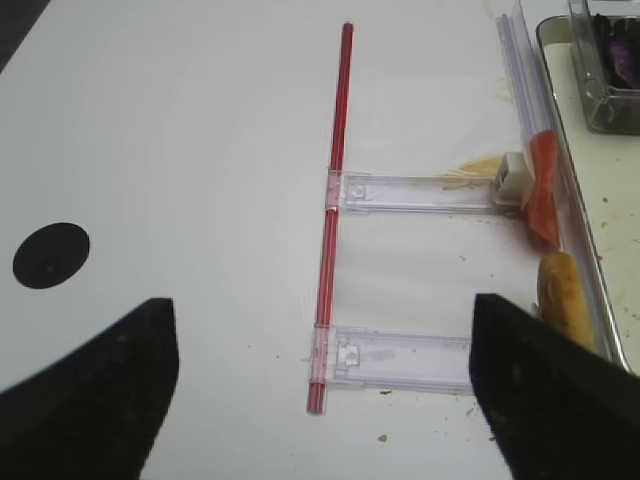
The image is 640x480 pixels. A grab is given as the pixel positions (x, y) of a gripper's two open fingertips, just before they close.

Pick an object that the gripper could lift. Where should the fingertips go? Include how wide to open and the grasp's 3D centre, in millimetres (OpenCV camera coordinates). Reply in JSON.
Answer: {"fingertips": [[482, 184], [566, 189]], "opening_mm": 59, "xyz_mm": [151, -22, 365]}

